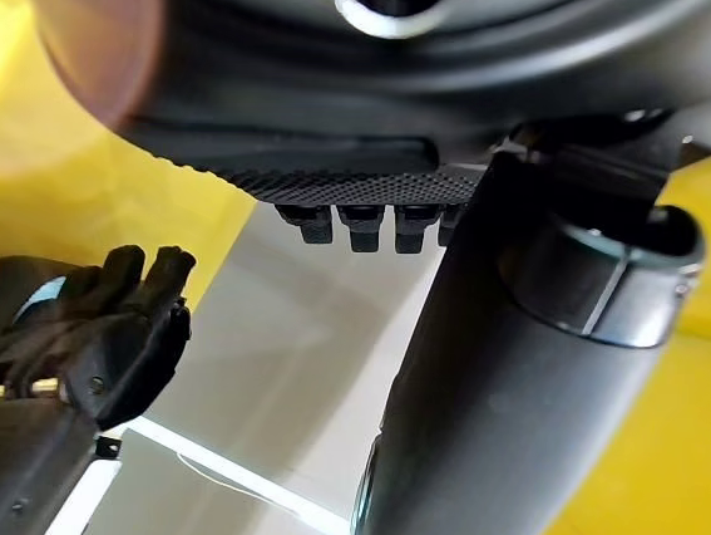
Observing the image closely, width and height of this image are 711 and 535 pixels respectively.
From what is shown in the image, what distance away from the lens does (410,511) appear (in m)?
0.07

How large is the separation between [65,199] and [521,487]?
0.936ft

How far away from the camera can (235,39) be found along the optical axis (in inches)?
1.81

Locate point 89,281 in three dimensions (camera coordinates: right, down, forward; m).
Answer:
(-0.173, 0.010, 0.267)

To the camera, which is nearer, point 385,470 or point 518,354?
point 518,354

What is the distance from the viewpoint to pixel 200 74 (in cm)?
5.1

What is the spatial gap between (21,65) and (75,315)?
0.14m

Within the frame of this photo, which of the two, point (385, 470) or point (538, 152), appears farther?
point (385, 470)

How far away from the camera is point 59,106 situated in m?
0.21

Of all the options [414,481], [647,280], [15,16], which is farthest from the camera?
[15,16]

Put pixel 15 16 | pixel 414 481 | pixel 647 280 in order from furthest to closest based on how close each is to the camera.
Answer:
1. pixel 15 16
2. pixel 414 481
3. pixel 647 280

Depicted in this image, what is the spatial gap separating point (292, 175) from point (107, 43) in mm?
39

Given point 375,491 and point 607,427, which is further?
point 375,491

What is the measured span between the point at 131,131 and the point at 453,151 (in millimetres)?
49

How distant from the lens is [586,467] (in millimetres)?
61

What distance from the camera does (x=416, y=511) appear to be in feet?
0.24

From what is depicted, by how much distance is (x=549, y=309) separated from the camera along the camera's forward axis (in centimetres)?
4.9

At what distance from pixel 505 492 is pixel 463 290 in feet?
0.12

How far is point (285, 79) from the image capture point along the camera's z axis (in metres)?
0.05

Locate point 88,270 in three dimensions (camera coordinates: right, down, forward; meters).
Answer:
(-0.176, 0.003, 0.272)

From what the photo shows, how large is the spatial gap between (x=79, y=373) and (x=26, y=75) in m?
0.15

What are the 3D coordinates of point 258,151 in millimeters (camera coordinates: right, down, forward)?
(-15, -19, 64)

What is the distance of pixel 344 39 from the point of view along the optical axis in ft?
0.15
